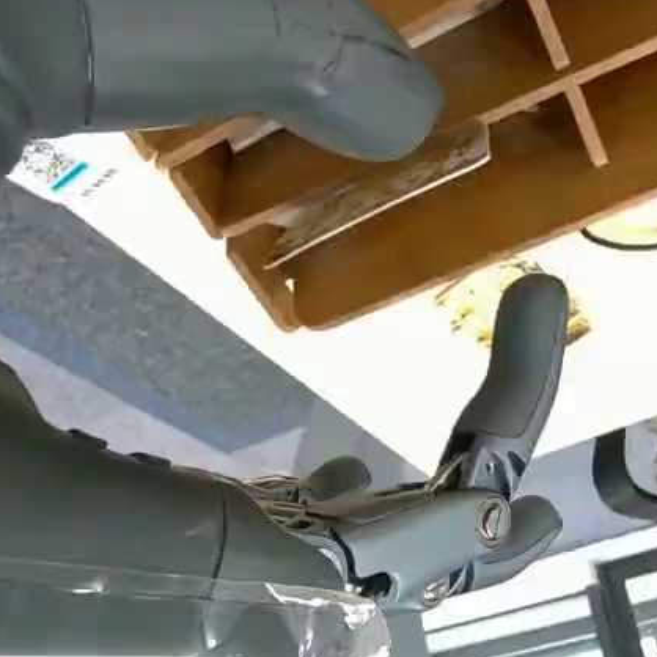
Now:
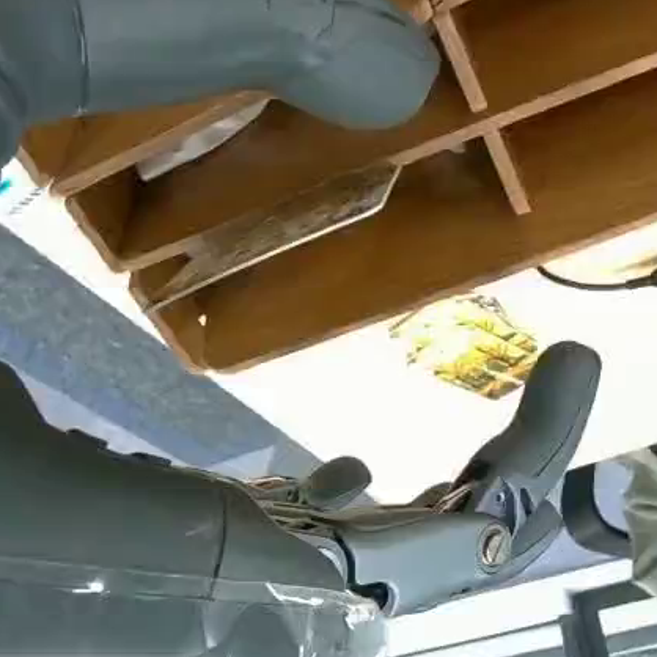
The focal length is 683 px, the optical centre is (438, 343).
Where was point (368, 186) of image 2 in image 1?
[463, 143]
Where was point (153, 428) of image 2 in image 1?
[180, 413]
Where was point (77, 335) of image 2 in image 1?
[105, 326]
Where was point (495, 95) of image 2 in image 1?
[578, 51]
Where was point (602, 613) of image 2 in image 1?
[629, 583]
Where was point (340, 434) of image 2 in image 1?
[382, 405]
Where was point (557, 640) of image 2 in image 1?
[585, 611]
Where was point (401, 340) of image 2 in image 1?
[446, 307]
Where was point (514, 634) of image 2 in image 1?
[545, 605]
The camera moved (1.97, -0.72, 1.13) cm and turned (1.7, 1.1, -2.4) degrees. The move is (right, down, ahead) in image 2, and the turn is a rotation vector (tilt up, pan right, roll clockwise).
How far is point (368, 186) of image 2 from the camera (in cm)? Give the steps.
Same point in image 1: (463, 143)
Lens distortion: small
Without the rotation = (463, 143) rotated by (-1.7, -1.1, 2.4) degrees = (458, 166)
Shift in x = 458 - 368 = 90 px
Pixels from centre = 458 - 438 = 20 px
Depth = (focal length * move right - pixels from centre * move ahead) / shift = (683 * 1.97 - 20 * 1.13) / 90 = (1345.51 - 22.6) / 90 = 1322.91 / 90 = 14.7 cm
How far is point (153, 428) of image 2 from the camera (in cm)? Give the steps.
Same point in image 1: (180, 413)
Lens distortion: small
Without the rotation = (180, 413) rotated by (-1.7, -1.1, 2.4) degrees = (161, 423)
Shift in x = 161 - 153 = 8 px, too small to triangulate
Estimated depth: about 185.6 cm
